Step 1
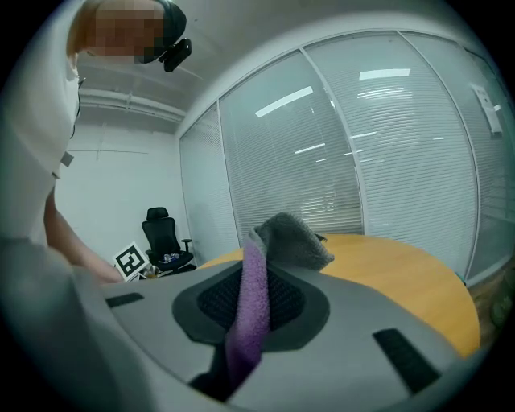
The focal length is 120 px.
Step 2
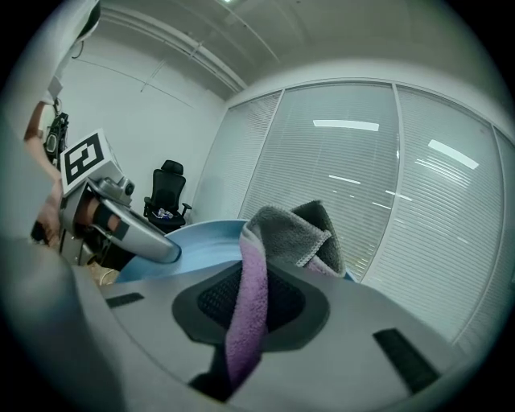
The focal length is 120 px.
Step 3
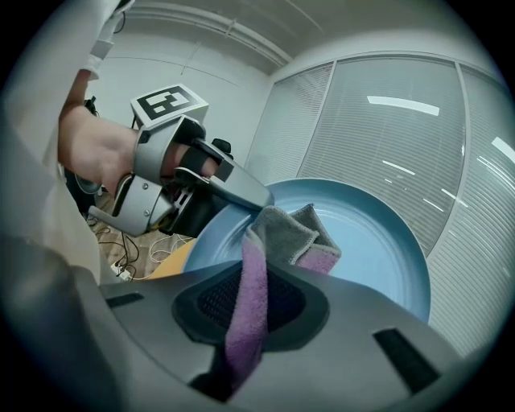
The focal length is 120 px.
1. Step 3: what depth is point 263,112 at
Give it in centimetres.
Around 156.2 centimeters.
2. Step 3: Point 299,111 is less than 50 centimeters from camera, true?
No.
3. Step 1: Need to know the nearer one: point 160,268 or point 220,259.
That's point 220,259.
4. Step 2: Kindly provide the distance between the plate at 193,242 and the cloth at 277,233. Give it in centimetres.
Roughly 10.7 centimeters in a straight line.
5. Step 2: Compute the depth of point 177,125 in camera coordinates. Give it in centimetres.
Estimated at 140.5 centimeters.
